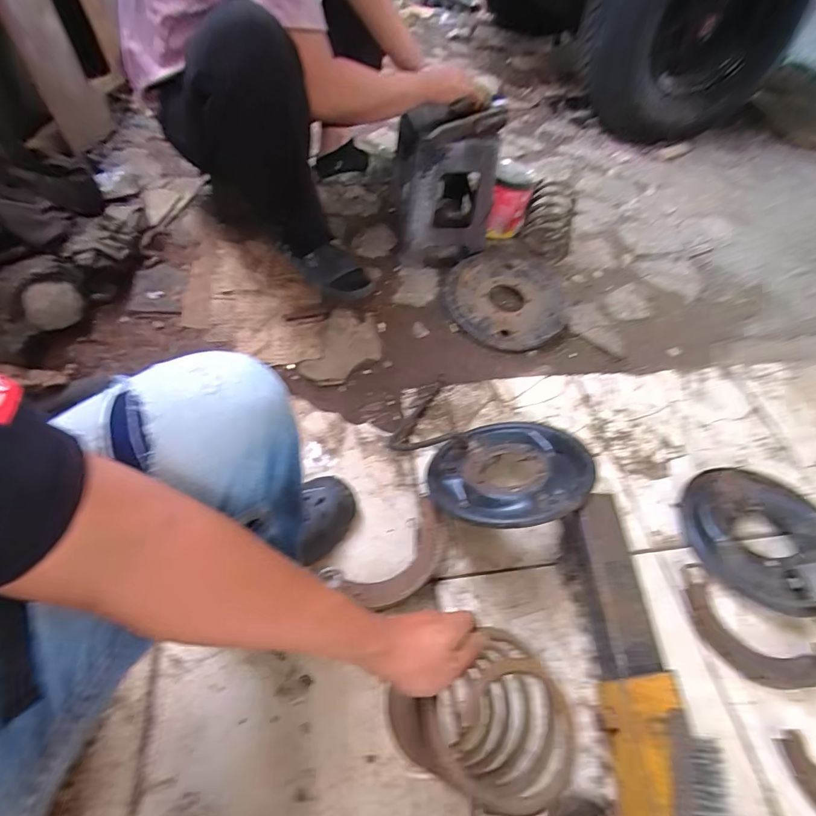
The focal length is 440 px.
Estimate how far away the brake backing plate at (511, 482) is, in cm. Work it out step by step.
Edges: (426, 474), (596, 474)
Real size ≈ 28.6 cm
Size in pixels = 596 - 426 = 170 px
Distance from the camera = focal length * real size / size in pixels = 440 * 28.6 / 170 = 74.0 cm
